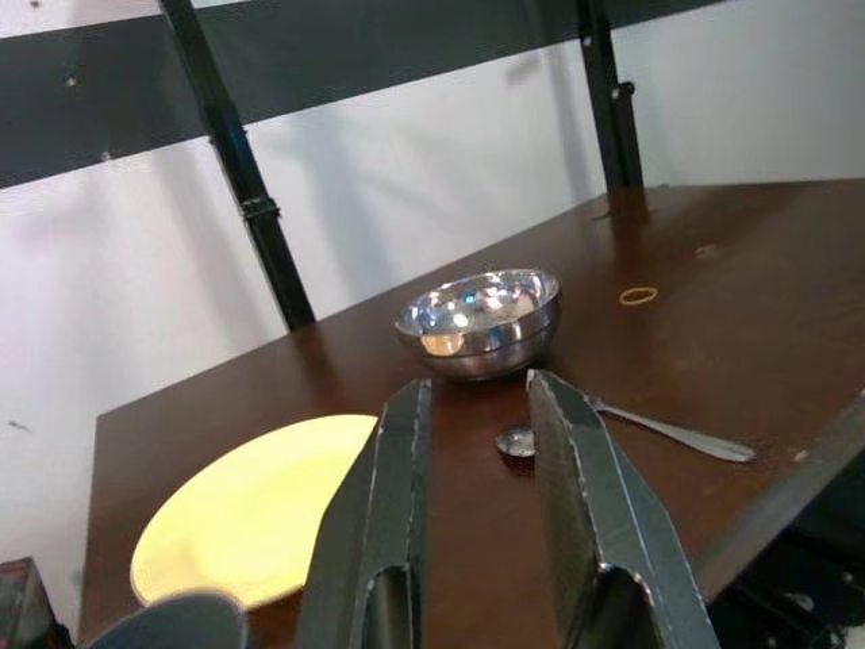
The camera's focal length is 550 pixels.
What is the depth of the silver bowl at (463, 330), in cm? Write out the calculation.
Real size ~ 13.8 cm
Edges: (407, 345), (560, 307)
Size in pixels = sqrt((560 - 407)**2 + (345 - 307)**2) = 158 px
Distance = focal length * real size / size in pixels = 550 * 13.8 / 158 = 48.0 cm
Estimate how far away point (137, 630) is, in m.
0.253
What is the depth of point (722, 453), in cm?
33.5
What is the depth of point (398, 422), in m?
0.089
